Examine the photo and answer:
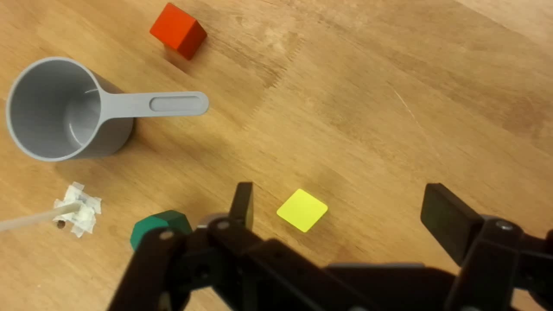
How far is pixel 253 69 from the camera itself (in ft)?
0.981

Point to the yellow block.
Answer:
(302, 210)

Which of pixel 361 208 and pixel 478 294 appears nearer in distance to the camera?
pixel 478 294

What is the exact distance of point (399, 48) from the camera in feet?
0.930

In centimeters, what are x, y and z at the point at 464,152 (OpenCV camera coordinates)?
(16.0, -0.4, 27.2)

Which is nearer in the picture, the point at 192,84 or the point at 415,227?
the point at 415,227

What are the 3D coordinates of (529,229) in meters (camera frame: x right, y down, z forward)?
(0.209, 0.060, 0.263)

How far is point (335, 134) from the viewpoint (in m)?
0.287

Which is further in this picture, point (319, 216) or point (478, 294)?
point (319, 216)

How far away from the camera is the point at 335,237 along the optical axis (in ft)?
0.926

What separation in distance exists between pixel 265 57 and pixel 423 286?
0.252m

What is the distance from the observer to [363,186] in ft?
0.923

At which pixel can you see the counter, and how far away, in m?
(367, 130), 0.283 m

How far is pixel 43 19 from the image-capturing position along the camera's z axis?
0.329 metres

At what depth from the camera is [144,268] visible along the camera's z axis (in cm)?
9.1

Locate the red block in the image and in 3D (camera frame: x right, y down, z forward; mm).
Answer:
(178, 31), at (-87, -111, 278)

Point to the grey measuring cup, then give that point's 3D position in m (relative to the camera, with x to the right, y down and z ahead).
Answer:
(113, 137), at (-0.144, -0.018, 0.279)

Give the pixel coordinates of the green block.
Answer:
(149, 226)

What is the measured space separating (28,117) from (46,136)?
0.021 metres

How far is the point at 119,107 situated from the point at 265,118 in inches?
4.80

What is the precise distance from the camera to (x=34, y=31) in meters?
0.330

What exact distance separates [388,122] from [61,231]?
0.331 metres
